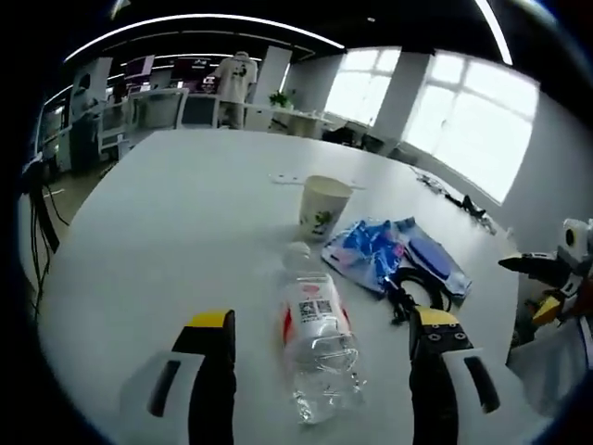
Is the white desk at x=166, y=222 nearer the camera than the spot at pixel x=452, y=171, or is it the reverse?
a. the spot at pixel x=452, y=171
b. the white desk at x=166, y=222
b.
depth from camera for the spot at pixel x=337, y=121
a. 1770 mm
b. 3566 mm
b.
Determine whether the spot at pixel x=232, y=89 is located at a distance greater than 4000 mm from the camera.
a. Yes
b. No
b.
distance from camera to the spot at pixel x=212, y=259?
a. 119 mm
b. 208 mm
b.
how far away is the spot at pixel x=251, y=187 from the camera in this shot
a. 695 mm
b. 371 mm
b.
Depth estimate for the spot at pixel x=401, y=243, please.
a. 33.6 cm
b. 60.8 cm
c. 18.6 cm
a.
